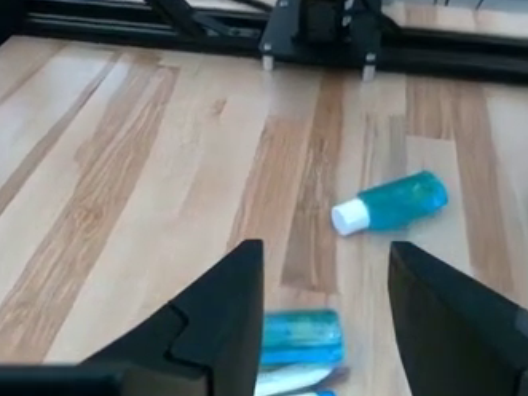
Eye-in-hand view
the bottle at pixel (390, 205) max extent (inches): 3.7
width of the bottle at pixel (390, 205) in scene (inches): 1.3
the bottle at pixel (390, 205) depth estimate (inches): 15.2
